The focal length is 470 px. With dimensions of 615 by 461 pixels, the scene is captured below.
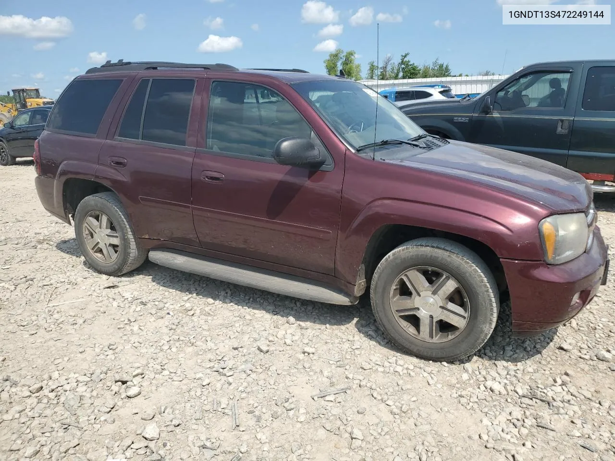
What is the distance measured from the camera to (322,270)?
3.39 meters

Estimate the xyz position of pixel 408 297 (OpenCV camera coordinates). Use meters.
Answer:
(0.67, 0.45, 3.10)

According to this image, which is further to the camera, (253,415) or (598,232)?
(598,232)

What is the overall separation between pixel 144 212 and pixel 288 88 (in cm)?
169

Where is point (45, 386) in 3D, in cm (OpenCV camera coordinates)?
(-166, 99, 294)

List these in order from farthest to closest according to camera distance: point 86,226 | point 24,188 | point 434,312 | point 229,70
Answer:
point 24,188 → point 86,226 → point 229,70 → point 434,312

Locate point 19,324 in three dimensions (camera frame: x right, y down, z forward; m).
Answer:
(-2.33, 0.76, 3.76)

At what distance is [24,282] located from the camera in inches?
180

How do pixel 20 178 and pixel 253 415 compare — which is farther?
pixel 20 178

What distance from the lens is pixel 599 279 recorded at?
2.91m

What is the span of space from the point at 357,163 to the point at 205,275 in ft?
5.17

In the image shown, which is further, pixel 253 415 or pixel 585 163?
pixel 585 163

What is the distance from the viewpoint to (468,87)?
2956cm

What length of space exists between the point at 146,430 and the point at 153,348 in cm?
88

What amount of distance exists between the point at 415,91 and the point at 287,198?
15928 millimetres

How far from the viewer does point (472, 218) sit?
8.99ft

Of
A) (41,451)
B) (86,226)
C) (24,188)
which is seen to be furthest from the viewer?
(24,188)

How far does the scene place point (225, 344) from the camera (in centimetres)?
339

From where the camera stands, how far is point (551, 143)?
6520 millimetres

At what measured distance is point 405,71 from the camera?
39531mm

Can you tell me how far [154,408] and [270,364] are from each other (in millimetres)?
779

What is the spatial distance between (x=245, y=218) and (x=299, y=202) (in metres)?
0.49

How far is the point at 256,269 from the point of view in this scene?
12.1 ft
